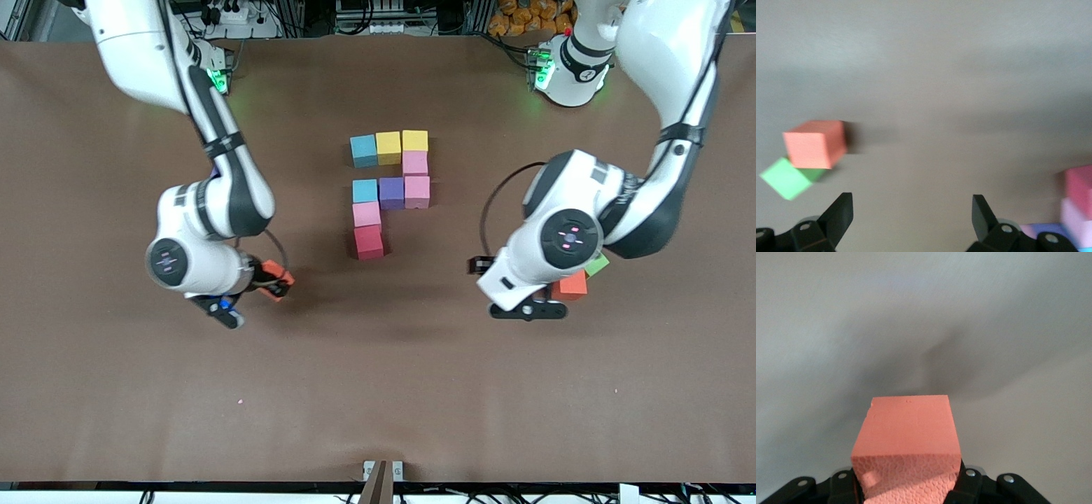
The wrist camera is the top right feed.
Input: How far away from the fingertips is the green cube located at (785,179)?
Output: From the end effector fingertips to the green cube located at (785,179) it is 27.4 centimetres.
